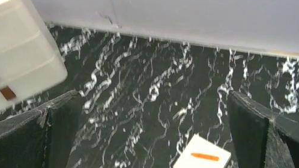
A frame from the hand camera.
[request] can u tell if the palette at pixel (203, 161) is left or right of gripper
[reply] The palette at pixel (203, 161)? right.
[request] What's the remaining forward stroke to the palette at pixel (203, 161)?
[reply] It's 0.086 meters.
